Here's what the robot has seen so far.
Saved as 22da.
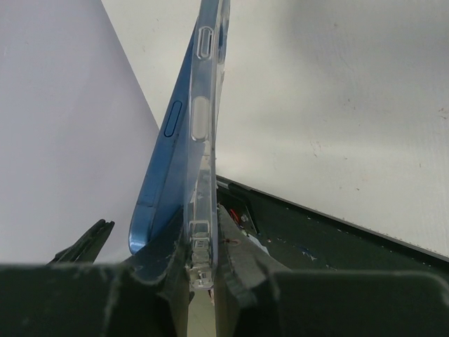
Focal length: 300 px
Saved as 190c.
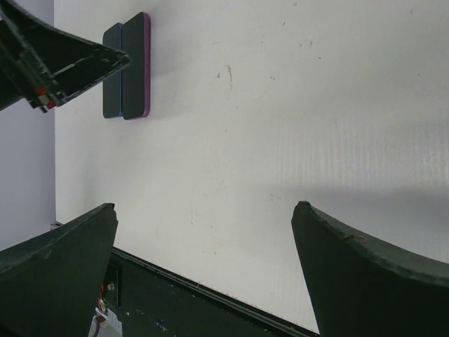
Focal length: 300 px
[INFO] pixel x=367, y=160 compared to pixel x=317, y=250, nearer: Pixel x=317, y=250.
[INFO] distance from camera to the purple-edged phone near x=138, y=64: 0.424 m.
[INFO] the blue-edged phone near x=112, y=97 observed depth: 0.486 m.
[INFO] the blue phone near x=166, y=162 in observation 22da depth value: 0.125 m.
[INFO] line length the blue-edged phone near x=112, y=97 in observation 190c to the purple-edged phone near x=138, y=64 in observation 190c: 0.093 m.
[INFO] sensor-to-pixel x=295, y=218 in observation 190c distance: 0.149 m.
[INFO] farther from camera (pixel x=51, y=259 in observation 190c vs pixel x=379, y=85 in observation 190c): Pixel x=379, y=85 in observation 190c.
